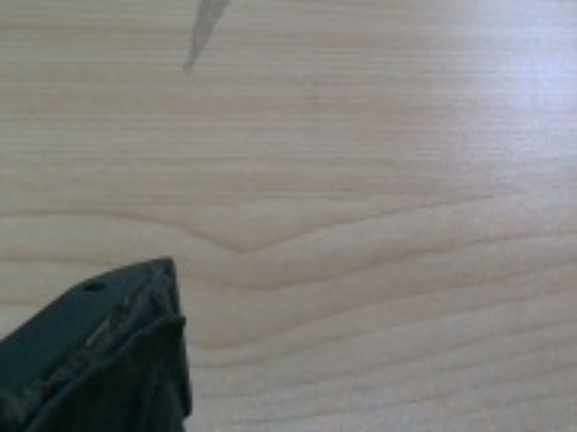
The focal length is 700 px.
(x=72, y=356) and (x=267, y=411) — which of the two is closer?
(x=72, y=356)

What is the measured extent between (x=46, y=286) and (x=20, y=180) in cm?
3.5

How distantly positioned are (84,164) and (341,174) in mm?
61

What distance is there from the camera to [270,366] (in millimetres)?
136

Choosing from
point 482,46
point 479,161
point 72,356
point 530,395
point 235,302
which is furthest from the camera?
point 482,46

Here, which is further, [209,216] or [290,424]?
[209,216]

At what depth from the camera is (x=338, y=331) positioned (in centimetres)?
14.0

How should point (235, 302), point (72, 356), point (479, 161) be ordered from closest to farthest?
point (72, 356)
point (235, 302)
point (479, 161)

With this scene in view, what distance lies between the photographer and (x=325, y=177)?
6.78 inches

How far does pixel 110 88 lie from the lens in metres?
0.204

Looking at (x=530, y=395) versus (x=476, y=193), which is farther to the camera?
(x=476, y=193)

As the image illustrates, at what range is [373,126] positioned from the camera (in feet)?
0.605

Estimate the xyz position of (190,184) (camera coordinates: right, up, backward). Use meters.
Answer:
(-0.022, 0.007, -0.174)

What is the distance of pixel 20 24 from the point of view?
0.230 meters

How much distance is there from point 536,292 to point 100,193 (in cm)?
10.3

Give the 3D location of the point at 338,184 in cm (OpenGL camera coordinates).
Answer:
(1.2, 0.8, -17.0)

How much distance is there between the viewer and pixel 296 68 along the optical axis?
0.672 ft

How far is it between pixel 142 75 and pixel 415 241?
0.313 feet

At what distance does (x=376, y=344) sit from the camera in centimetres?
13.7

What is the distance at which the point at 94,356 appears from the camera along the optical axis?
7.5 cm

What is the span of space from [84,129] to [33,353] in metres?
0.128

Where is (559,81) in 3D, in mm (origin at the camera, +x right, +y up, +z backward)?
(77, 39, -192)
